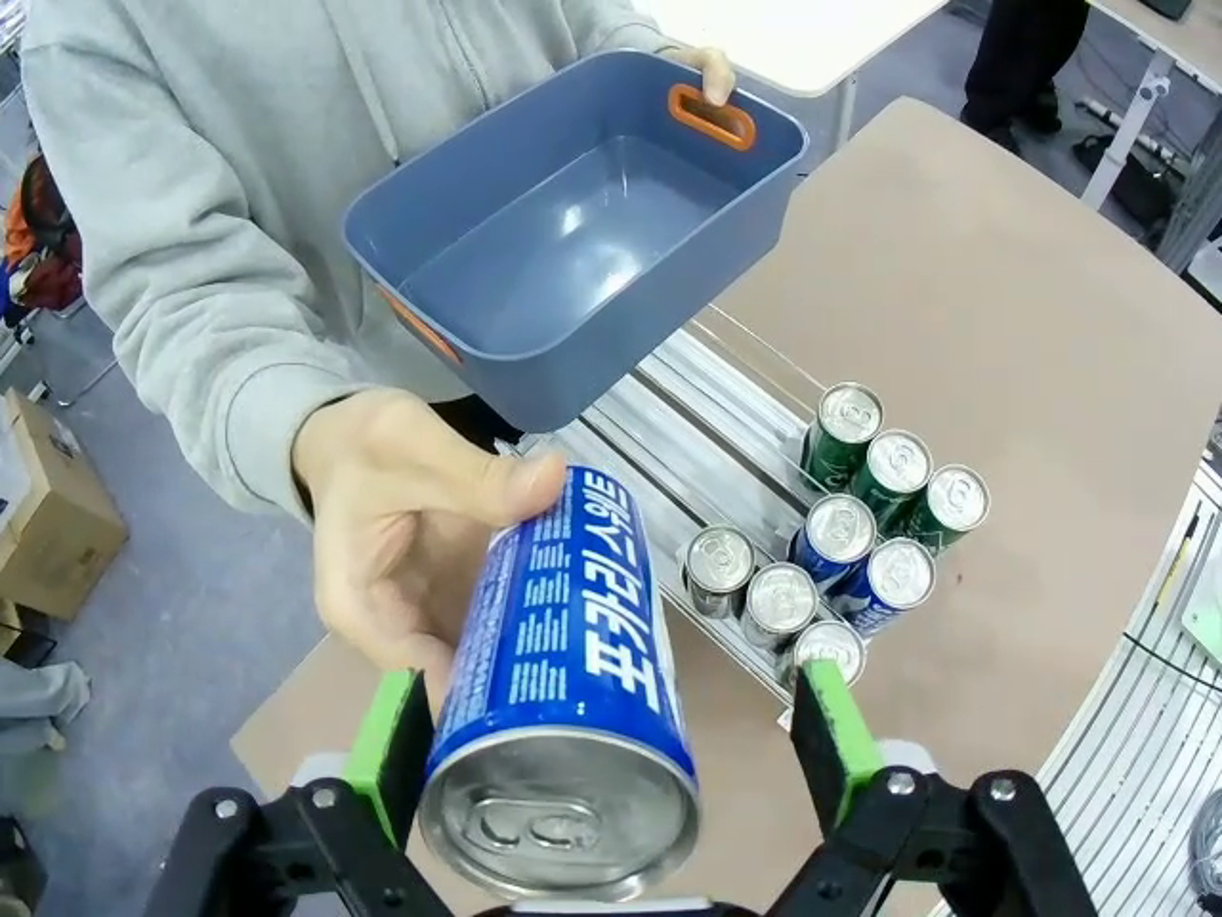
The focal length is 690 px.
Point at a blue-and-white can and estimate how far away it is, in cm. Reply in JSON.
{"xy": [562, 791], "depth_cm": 10.8}
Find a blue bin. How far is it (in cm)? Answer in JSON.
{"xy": [541, 247], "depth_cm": 51.2}
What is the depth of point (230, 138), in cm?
38.1
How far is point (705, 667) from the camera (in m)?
0.587
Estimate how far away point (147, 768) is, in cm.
142.7
